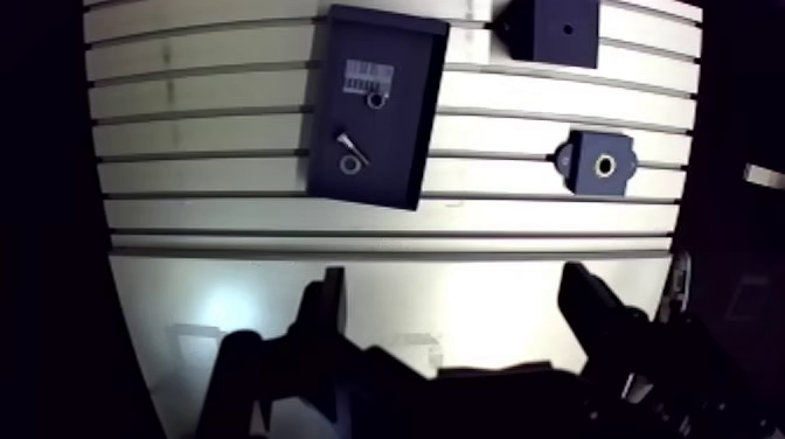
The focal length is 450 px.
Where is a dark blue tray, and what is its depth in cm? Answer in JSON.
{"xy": [403, 127], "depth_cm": 48.8}
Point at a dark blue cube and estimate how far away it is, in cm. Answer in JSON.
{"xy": [550, 30], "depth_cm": 38.8}
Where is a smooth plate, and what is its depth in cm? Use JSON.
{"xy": [234, 305], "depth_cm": 56.3}
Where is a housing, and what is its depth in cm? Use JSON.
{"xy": [601, 165], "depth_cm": 49.2}
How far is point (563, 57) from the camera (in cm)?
39.7
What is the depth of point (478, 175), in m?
0.515
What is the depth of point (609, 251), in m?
0.554
